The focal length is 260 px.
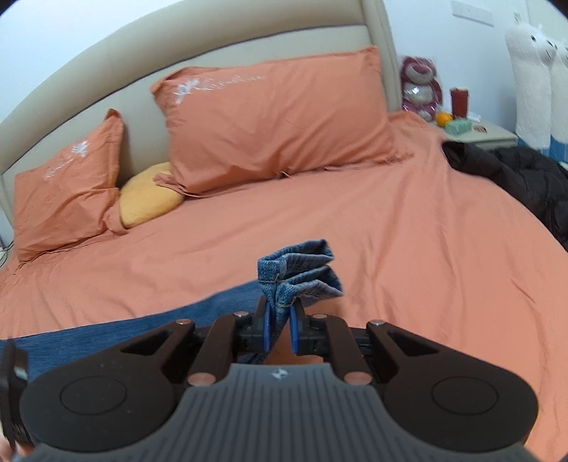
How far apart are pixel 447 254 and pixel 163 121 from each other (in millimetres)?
875

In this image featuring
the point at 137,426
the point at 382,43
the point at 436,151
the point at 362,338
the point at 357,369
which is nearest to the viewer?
the point at 137,426

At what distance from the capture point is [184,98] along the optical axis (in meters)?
0.62

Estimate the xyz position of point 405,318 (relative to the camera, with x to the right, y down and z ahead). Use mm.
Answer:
(147, 94, 287)

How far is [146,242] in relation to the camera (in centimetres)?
55.5

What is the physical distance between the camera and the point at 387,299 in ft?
1.03

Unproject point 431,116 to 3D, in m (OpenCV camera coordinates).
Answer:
(0.590, -0.501, 0.860)

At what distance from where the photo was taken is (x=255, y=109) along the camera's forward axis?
0.59 metres

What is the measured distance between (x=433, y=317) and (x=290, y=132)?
20.06 inches

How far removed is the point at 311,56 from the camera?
664mm

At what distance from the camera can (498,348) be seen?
0.708ft

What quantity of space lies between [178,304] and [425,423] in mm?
403

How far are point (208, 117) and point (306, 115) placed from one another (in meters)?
0.25

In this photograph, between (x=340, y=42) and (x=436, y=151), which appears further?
(x=340, y=42)

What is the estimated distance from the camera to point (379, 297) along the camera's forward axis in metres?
0.32

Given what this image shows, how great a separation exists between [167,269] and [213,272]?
10.3 cm

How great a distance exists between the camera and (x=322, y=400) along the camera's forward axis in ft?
0.16

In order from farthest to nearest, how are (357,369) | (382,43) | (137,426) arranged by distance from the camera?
(382,43) > (357,369) > (137,426)

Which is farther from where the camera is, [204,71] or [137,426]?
[204,71]

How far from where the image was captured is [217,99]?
0.60 m

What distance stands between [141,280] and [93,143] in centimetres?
55.2

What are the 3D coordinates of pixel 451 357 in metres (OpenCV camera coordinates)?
(0.047, 0.033, 0.058)

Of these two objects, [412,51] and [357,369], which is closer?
[357,369]
